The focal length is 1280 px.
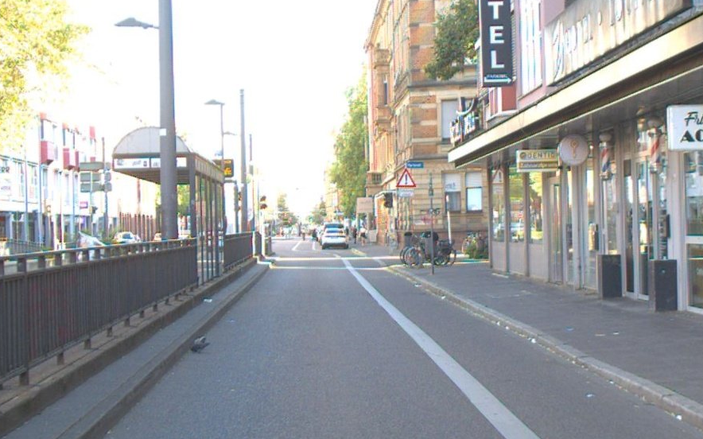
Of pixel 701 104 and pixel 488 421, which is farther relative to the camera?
pixel 701 104

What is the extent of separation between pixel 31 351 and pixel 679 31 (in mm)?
8718

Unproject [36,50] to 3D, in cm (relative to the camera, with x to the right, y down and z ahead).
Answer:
(-1470, -752, 5986)

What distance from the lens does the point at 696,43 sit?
1450 centimetres

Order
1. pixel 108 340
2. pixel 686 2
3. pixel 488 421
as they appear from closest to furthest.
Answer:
pixel 488 421
pixel 108 340
pixel 686 2

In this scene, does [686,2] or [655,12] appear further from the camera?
[655,12]

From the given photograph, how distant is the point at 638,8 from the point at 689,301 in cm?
440

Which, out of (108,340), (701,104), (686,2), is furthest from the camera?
(701,104)

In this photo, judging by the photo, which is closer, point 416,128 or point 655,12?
point 655,12

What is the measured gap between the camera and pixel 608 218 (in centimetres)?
2396

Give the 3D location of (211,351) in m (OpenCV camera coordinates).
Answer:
(-1.77, 1.59, 16.14)

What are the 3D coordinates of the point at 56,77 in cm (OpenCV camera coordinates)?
(-1404, -644, 6100)

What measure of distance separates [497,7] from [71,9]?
36603 mm

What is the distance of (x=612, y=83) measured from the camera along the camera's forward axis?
60.4 feet

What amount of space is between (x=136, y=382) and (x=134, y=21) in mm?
12266

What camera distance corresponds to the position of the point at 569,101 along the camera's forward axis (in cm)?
2153

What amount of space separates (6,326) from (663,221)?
44.8ft

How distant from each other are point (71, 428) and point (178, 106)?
14.5 m

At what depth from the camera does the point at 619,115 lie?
2273 cm

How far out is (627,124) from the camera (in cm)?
2235

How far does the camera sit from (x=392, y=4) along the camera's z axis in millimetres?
78900

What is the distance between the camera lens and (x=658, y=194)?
2062 cm

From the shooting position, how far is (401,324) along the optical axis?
20156mm
